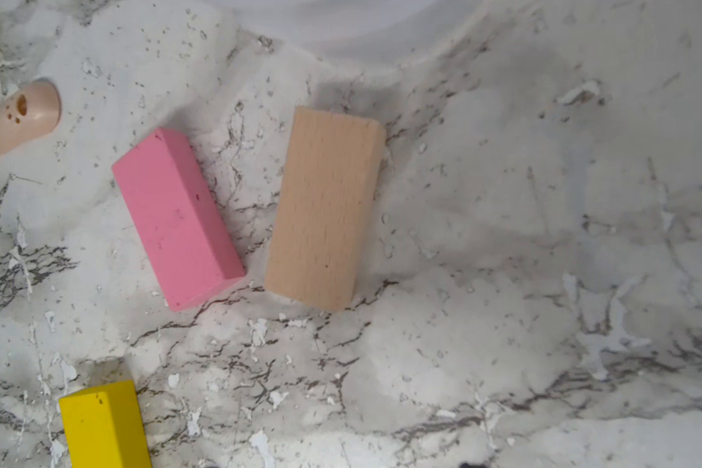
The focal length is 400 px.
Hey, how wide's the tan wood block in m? 0.032 m
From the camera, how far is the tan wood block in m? 0.133 m
